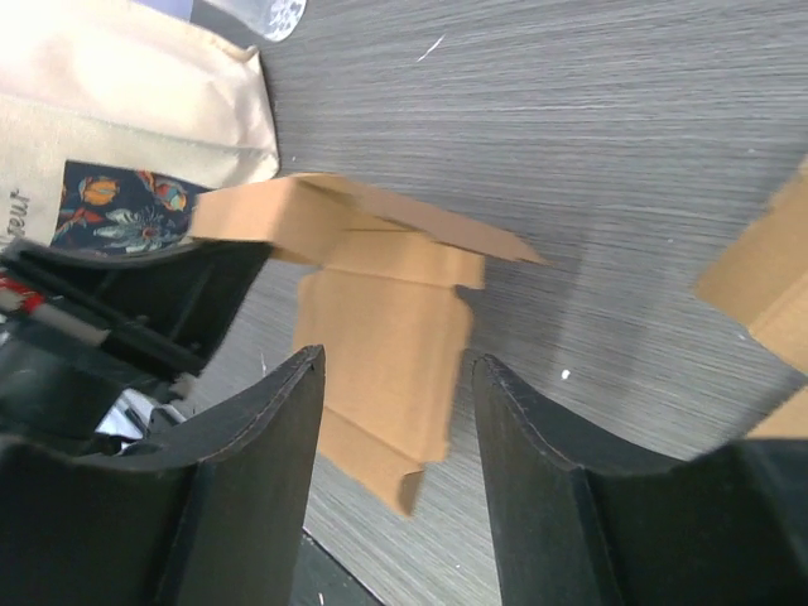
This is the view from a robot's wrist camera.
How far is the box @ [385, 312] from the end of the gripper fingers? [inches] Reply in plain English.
4.1 inches.
